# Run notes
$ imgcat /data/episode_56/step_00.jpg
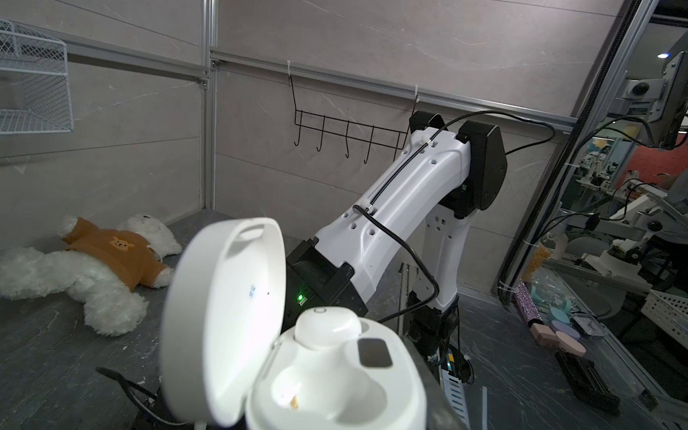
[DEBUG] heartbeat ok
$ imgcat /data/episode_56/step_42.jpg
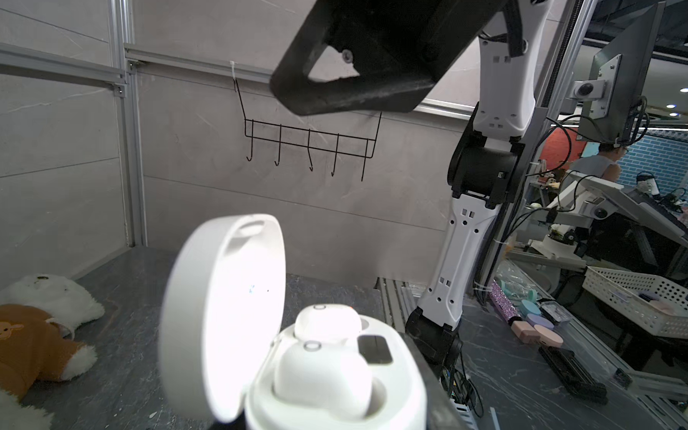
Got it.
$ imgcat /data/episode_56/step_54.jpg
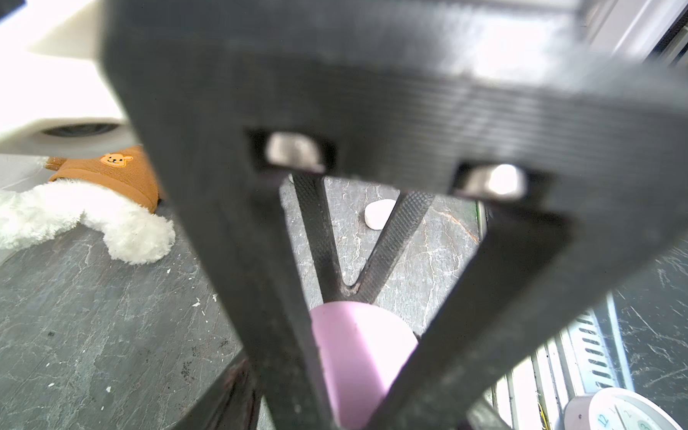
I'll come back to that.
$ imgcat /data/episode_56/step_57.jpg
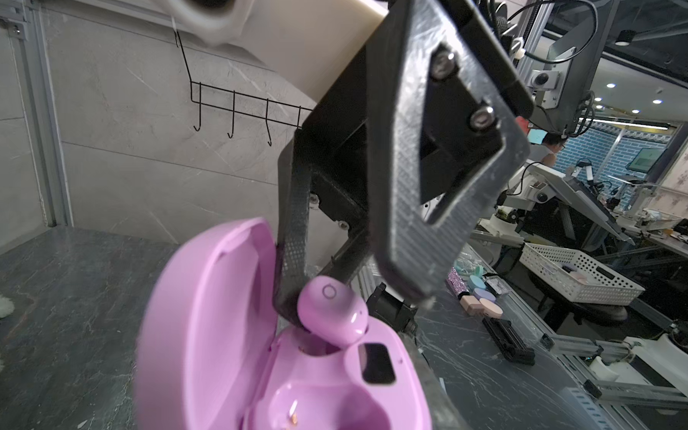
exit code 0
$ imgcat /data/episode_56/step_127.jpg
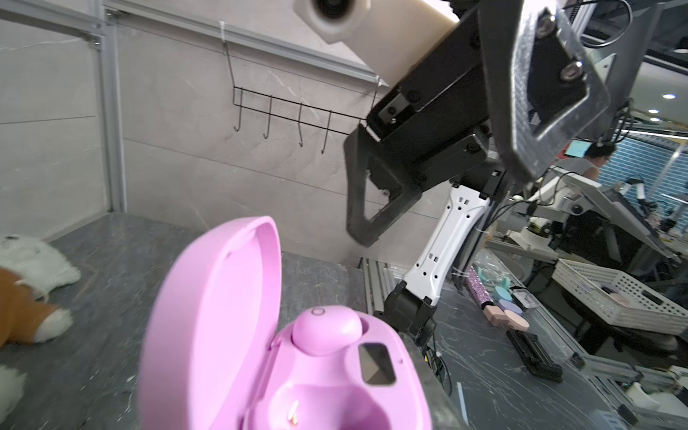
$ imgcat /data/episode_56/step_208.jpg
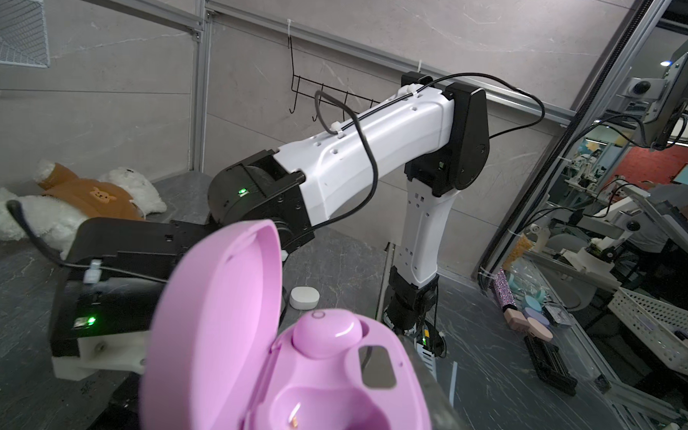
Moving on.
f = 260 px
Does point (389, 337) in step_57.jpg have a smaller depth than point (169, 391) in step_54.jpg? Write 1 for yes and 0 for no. 1
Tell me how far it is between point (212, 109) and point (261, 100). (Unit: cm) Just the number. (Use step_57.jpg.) 11.7
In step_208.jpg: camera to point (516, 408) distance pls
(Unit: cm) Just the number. 48.4
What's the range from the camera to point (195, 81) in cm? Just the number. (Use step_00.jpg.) 77.7
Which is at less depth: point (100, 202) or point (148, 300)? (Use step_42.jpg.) point (148, 300)
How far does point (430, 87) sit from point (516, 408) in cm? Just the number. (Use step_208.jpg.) 55.0
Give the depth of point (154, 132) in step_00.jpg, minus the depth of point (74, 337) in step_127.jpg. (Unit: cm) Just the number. 30.1
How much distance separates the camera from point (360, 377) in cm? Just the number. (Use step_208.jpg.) 6.5
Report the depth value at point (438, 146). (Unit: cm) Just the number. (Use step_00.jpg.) 26.2
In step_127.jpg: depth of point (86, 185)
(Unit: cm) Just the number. 63.7
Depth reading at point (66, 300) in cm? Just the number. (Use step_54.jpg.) 35.4
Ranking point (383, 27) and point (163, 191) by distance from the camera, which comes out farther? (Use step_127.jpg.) point (163, 191)
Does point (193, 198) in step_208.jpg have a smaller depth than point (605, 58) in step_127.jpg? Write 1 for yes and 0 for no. 0
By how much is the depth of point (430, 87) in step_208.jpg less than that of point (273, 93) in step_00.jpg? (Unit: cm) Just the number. 50.4
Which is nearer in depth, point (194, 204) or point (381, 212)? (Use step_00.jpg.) point (381, 212)
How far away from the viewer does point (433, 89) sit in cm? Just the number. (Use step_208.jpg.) 27.1
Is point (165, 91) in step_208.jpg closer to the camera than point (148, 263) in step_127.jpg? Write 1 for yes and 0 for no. 0
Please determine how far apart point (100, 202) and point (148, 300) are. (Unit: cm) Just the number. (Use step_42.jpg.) 28.8
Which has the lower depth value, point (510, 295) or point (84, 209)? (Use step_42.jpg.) point (84, 209)
